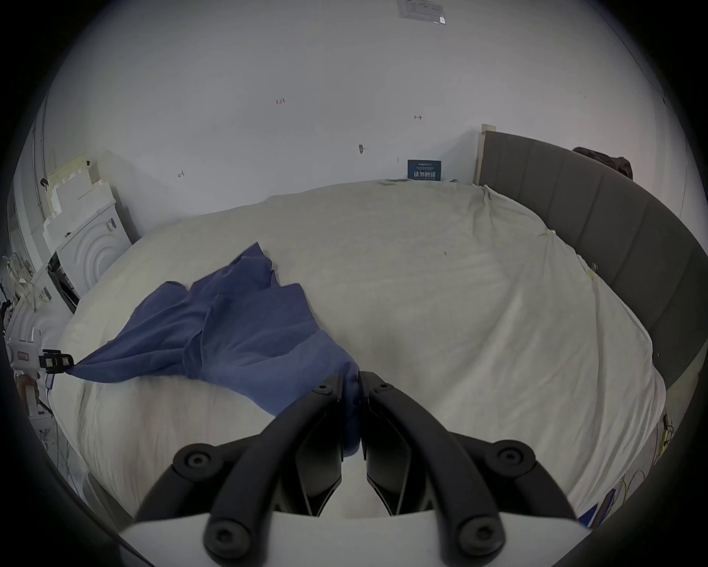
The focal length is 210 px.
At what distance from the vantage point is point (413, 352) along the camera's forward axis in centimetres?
27.3

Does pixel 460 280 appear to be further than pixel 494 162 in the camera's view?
No

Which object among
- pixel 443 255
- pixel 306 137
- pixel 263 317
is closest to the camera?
pixel 263 317

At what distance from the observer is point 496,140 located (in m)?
0.618

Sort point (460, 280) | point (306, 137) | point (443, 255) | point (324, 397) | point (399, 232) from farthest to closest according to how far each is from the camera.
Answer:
point (306, 137) > point (399, 232) > point (443, 255) > point (460, 280) > point (324, 397)

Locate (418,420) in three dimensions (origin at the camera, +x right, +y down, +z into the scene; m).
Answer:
(0.023, 0.048, 0.061)

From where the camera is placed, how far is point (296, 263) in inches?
17.39

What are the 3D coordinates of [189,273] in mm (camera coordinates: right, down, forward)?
(-450, -28, 458)

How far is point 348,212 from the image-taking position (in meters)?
0.627

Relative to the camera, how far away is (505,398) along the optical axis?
7.89 inches

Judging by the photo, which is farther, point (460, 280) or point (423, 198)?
point (423, 198)

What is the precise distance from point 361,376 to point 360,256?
35.9 cm

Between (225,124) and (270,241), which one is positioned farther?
(225,124)

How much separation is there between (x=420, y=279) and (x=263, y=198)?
3.033ft

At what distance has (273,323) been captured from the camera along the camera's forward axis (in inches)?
11.71

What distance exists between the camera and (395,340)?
0.290m

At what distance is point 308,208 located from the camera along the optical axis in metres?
0.694

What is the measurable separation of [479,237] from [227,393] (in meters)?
0.607

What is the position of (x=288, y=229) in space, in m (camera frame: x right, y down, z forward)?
(-0.192, -0.160, 0.577)

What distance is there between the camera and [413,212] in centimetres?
59.0

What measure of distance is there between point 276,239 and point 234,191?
25.85 inches

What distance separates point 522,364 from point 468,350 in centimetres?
9.3

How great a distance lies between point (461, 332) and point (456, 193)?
0.641 meters
